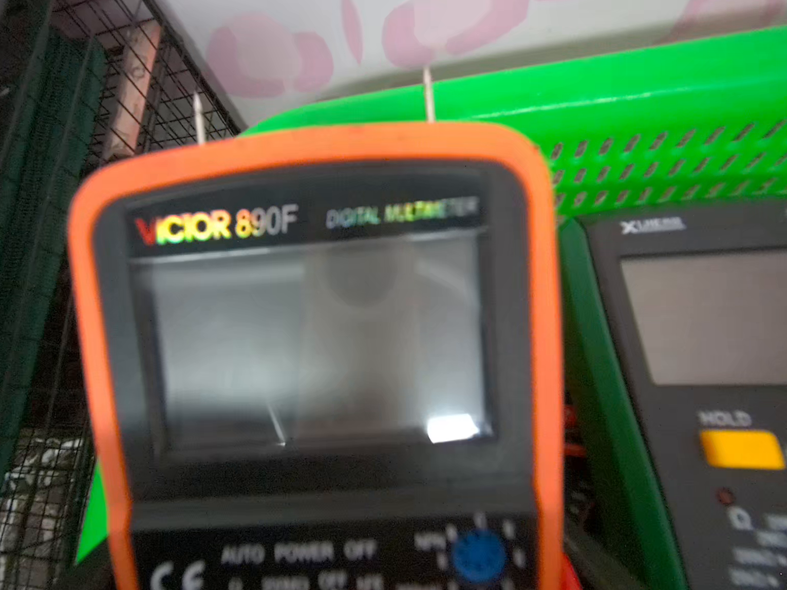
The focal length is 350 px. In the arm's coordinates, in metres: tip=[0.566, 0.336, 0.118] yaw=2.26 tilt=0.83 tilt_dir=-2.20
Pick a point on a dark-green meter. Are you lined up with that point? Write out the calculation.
Dark-green meter: pixel (703, 291)
Spot straight below the gripper: (346, 499)
Gap right in the image ≈ 0.095 m
Gap up in the image ≈ 0.050 m
Image right, in the arm's axes = (cos(yaw), sin(yaw)) = (cos(2.26), sin(2.26)) = (-0.636, 0.772)
Image up, in the arm's axes = (-sin(yaw), cos(yaw)) = (-0.772, -0.636)
Move = gap right · image right + gap up · image up = 0.095 · (-0.636, 0.772) + 0.050 · (-0.772, -0.636) = (-0.099, 0.042) m
Target = tip + move = (0.566, 0.336) + (-0.099, 0.042) = (0.467, 0.378) m
Length of the move = √((-0.099)² + 0.042²) = 0.108 m
Lined up (within 0.02 m)? 0.108 ≥ 0.02, so no
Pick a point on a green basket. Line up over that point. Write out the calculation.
Green basket: pixel (699, 120)
Spot straight below the gripper: (346, 499)
Gap right in the image ≈ 0.110 m
Gap up in the image ≈ 0.102 m
Image right, in the arm's axes = (cos(yaw), sin(yaw)) = (cos(2.26), sin(2.26)) = (-0.636, 0.772)
Image up, in the arm's axes = (-sin(yaw), cos(yaw)) = (-0.772, -0.636)
Move = gap right · image right + gap up · image up = 0.110 · (-0.636, 0.772) + 0.102 · (-0.772, -0.636) = (-0.149, 0.020) m
Target = tip + move = (0.566, 0.336) + (-0.149, 0.020) = (0.417, 0.356) m
Length of the move = √((-0.149)² + 0.020²) = 0.150 m
Already lined up (within 0.02 m)? 0.150 ≥ 0.02, so no
